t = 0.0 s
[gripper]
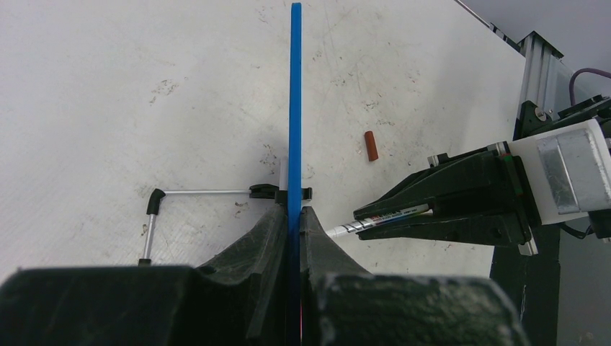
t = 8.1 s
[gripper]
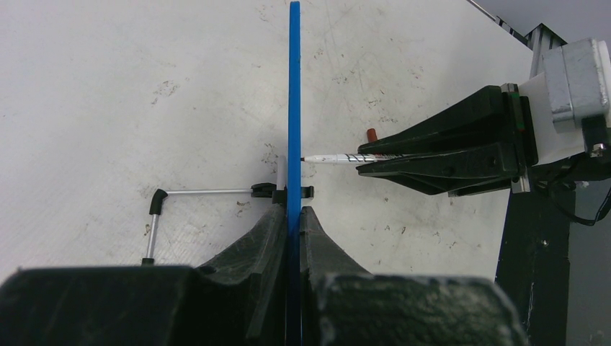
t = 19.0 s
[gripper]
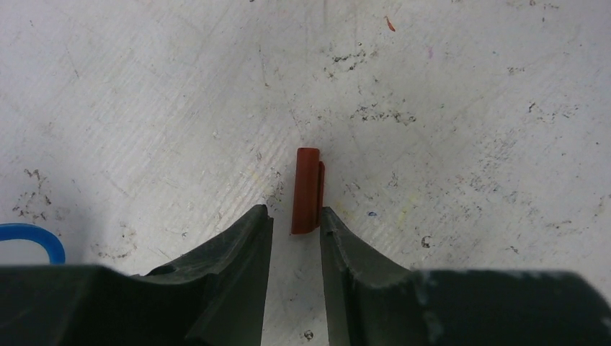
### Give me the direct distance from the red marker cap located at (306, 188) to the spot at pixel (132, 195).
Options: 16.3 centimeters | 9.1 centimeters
9.1 centimeters

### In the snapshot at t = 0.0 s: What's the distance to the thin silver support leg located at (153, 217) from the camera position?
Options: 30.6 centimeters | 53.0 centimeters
30.6 centimeters

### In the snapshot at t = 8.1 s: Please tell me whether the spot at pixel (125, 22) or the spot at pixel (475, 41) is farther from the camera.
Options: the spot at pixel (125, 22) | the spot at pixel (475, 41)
the spot at pixel (475, 41)

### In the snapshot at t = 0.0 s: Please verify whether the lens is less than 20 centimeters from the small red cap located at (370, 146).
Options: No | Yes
No

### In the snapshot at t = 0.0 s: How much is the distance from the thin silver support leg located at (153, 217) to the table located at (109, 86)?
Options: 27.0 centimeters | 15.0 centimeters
15.0 centimeters

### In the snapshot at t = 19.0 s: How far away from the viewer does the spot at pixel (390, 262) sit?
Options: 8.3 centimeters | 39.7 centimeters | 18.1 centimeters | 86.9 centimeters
8.3 centimeters

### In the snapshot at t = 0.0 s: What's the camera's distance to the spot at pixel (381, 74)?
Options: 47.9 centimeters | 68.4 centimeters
47.9 centimeters

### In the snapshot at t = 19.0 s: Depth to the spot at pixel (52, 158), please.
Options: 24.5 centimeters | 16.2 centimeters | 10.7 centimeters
16.2 centimeters

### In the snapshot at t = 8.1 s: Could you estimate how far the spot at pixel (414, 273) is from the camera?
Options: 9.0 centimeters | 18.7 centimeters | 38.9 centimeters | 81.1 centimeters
38.9 centimeters

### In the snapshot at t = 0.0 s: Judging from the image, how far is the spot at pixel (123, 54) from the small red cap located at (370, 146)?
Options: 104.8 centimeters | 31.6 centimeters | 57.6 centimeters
31.6 centimeters

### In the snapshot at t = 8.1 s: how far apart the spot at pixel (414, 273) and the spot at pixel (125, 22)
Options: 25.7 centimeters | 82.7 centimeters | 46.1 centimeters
46.1 centimeters

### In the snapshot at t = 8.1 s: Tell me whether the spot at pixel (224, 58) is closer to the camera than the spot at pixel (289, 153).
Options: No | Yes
No

